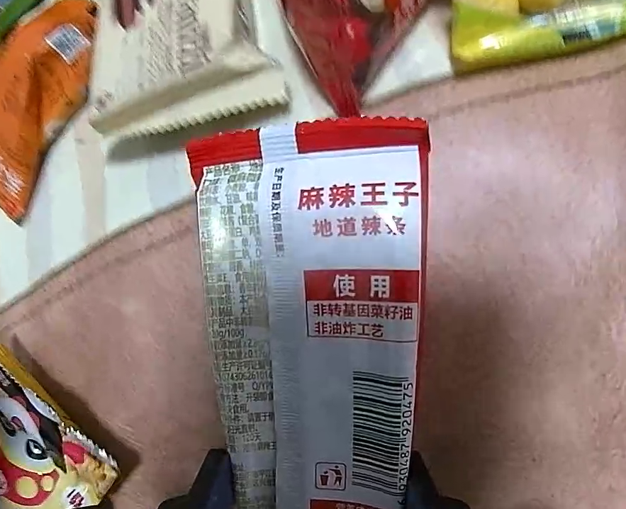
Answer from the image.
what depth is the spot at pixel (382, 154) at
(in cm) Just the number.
8.7
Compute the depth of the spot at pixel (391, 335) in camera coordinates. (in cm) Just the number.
9.0
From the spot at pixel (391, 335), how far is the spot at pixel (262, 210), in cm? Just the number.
3.8
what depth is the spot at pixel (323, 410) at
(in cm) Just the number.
9.6
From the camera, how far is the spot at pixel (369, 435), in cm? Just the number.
9.4
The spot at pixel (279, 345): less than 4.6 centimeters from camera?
no
